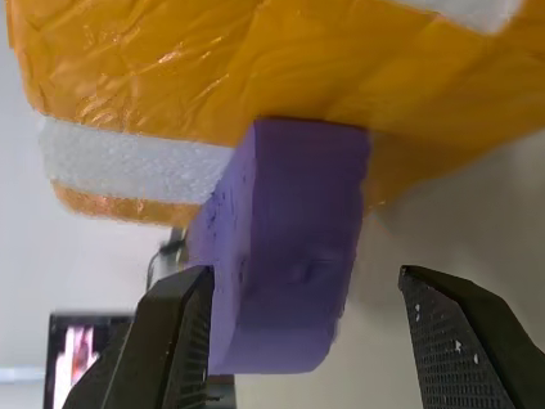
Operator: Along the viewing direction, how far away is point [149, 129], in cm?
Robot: Around 10.9 centimeters
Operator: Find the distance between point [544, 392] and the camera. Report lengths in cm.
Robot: Around 6.3 centimeters
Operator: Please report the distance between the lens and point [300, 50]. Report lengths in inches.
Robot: Around 3.2 inches
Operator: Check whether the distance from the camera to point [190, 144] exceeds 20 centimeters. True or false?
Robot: False
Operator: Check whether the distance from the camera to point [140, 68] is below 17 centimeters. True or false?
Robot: True
